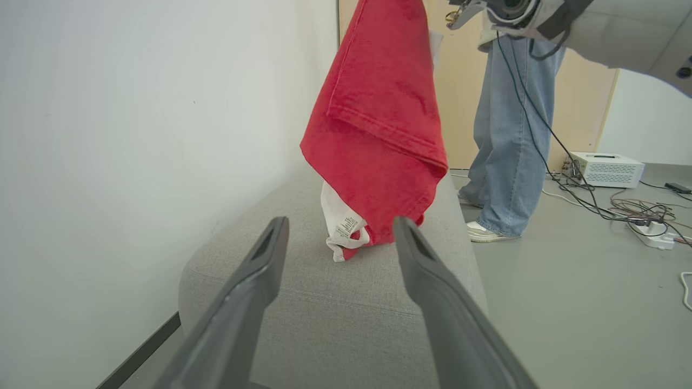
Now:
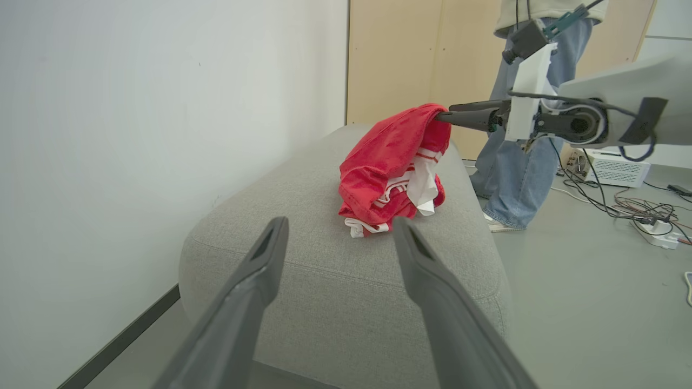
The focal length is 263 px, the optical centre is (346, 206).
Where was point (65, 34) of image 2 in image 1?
[69, 88]
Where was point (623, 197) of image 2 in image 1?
[619, 199]
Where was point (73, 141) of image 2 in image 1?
[79, 183]
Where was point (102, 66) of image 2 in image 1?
[104, 113]
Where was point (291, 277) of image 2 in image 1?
[279, 302]
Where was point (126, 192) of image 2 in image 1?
[128, 226]
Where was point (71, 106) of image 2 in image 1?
[76, 152]
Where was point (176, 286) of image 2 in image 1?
[176, 314]
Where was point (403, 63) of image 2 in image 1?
hidden
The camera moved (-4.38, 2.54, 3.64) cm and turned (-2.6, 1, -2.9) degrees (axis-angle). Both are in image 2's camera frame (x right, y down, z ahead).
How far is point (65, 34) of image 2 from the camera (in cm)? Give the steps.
Match in image 1: (69, 88)
Lens distortion: too large to triangulate
Depth ≈ 44.0 cm
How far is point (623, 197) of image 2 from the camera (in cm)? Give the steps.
Match in image 1: (619, 199)
Lens distortion: too large to triangulate
Depth ≈ 155.3 cm
